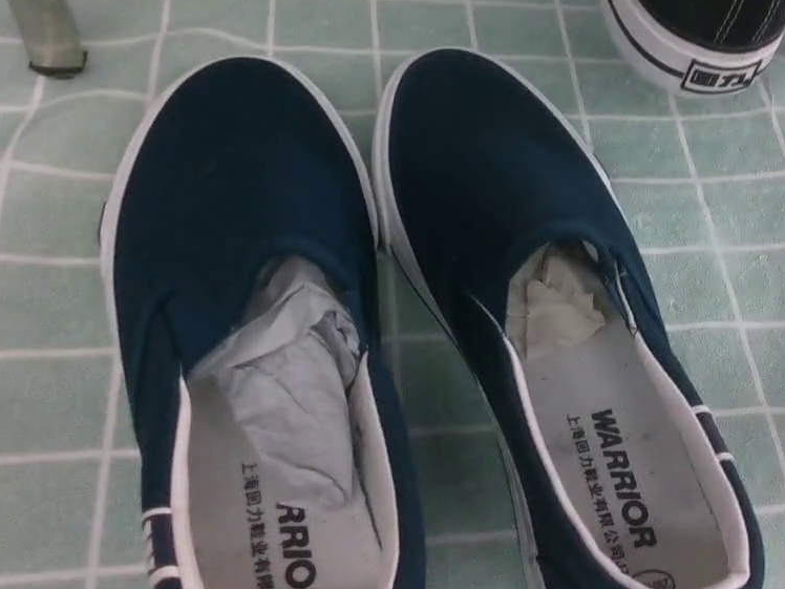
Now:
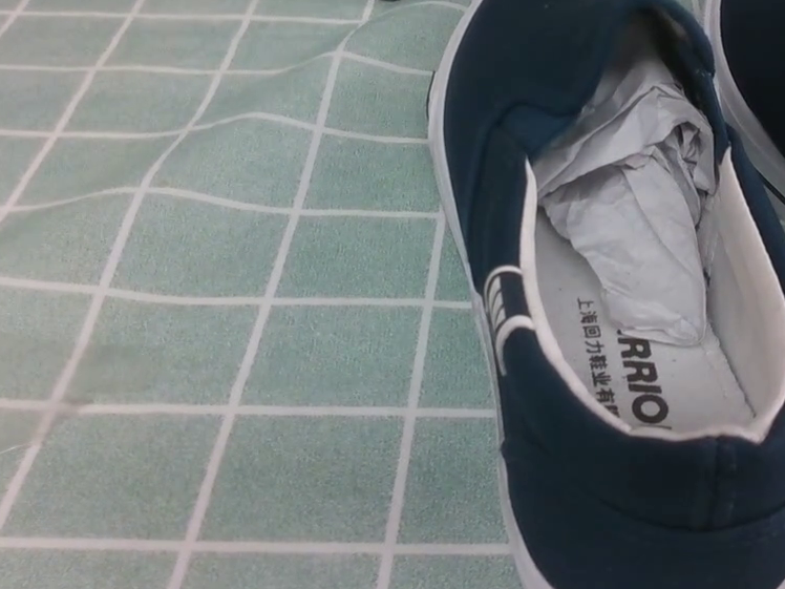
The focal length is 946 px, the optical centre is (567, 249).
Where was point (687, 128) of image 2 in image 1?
[337, 314]
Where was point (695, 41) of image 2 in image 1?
[333, 262]
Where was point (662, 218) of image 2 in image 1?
[316, 391]
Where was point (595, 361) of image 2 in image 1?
[255, 530]
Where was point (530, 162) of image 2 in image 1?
[185, 376]
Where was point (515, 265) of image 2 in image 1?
[166, 503]
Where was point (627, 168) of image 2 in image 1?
[284, 347]
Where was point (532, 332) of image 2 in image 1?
[177, 580]
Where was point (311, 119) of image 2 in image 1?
out of view
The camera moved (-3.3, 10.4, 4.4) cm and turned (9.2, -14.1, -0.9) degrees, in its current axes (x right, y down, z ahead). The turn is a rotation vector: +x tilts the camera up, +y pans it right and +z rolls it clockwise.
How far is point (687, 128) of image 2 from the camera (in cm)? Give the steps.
Match in image 1: (337, 314)
Lens distortion: small
Without the rotation = (337, 314) rotated by (-9.2, 14.1, 0.9) degrees = (570, 464)
Disparity in y = 464 - 128 = 336 px
Pixels from centre = 464 - 249 = 215 px
Depth = (focal length × move down - pixels from centre × move ahead) / disparity = (946 × 10.4 - 215 × 4.4) / 336 = (9838.4 - 946) / 336 = 8892.4 / 336 = 26.5 cm
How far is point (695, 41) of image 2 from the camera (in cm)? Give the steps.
Match in image 1: (333, 262)
Lens distortion: small
Without the rotation = (333, 262) rotated by (-9.2, 14.1, 0.9) degrees = (568, 412)
Disparity in y = 412 - 41 = 371 px
Pixels from centre = 412 - 249 = 163 px
Depth = (focal length × move down - pixels from centre × move ahead) / disparity = (946 × 10.4 - 163 × 4.4) / 371 = (9838.4 - 717.2) / 371 = 9121.2 / 371 = 24.6 cm
